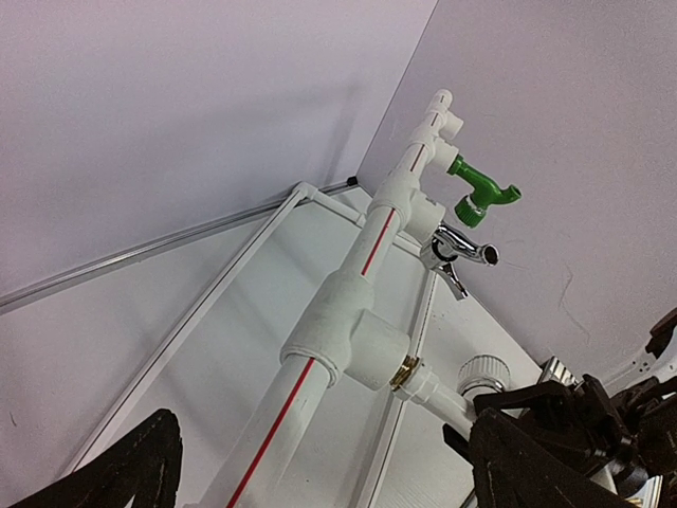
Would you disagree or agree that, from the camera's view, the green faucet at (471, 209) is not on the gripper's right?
disagree
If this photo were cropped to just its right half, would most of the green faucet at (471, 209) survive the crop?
yes
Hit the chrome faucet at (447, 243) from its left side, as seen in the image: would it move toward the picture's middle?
no
